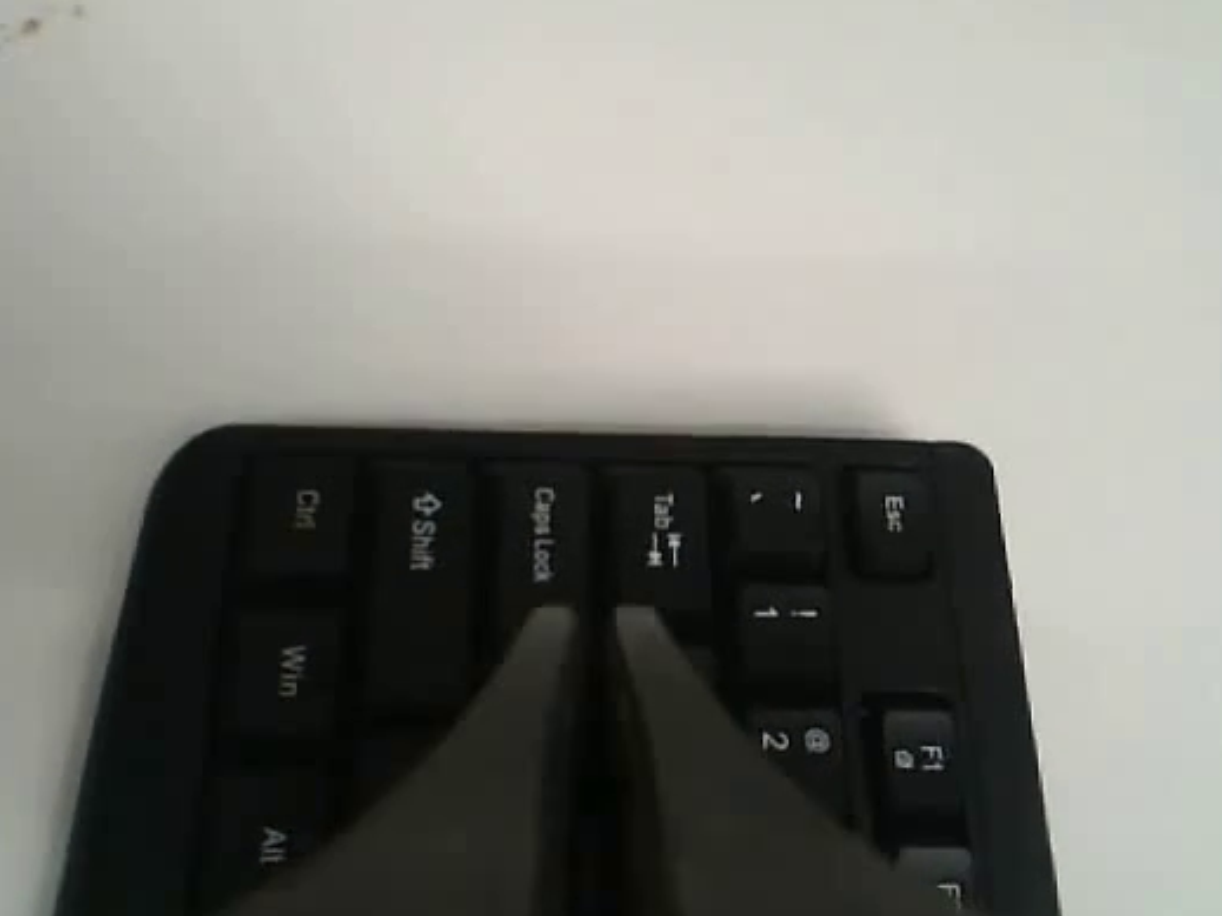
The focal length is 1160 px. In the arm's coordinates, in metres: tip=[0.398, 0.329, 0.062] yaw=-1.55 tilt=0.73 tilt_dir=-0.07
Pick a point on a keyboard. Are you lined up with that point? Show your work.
Keyboard: pixel (335, 582)
Spot straight below the gripper: (544, 794)
Gap right in the picture ≈ -0.034 m
Gap up in the picture ≈ 0.029 m
Picture right, in the arm's axes = (cos(yaw), sin(yaw)) = (cos(-1.55), sin(-1.55)) = (0.021, -1.000)
Picture up, in the arm's axes = (-sin(yaw), cos(yaw)) = (1.000, 0.021)
Move = gap right × picture right + gap up × picture up = -0.034 × (0.021, -1.000) + 0.029 × (1.000, 0.021) = (0.028, 0.035) m
Target = tip + move = (0.398, 0.329) + (0.028, 0.035) = (0.426, 0.364) m
Distance to move = √(0.028² + 0.035²) = 0.045 m
Lined up (within 0.02 m)? 0.045 ≥ 0.02, so no
